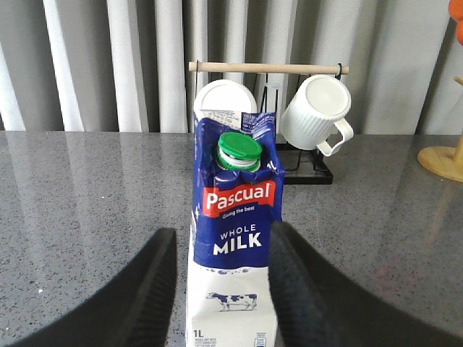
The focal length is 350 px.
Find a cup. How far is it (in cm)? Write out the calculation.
Position in the image: (320, 104)
Endpoints: (303, 149), (342, 84)
Size in the image = √((342 − 303)² + (149 − 84)²) = 76 px
Real size ≈ 11.5 cm
Depth = focal length × real size ÷ size in the image = 350 × 11.5 ÷ 76 = 53.0 cm
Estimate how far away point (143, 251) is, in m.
0.096
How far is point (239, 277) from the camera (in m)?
0.253
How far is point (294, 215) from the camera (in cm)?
49.4
